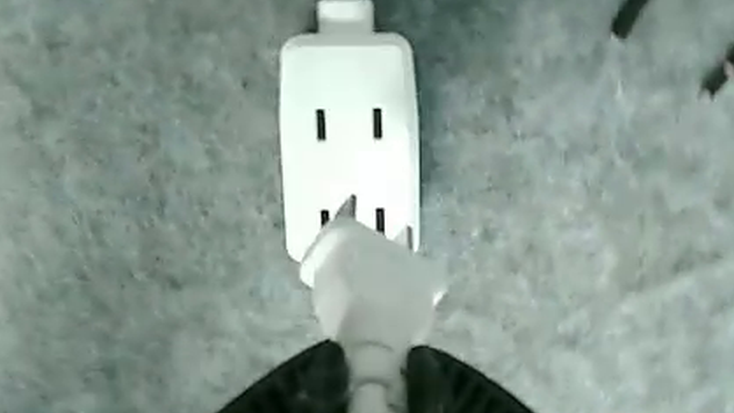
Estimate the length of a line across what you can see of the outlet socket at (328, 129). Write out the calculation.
Physical size ≈ 2.9 cm
Opposite edges: (279, 131), (418, 126)
Size in the image = √((418 − 279)² + (131 − 126)²) = 139 px
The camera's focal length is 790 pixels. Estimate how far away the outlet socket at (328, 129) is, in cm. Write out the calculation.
Distance = focal length × physical size / size in the image = 790 × 2.9 / 139 = 16.5 cm
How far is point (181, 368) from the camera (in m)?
0.195
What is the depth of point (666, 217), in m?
0.199
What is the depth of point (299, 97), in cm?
16.2
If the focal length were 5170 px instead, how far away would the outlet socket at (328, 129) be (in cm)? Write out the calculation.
Distance = focal length × physical size / size in the image = 5170 × 2.9 / 139 = 107.9 cm
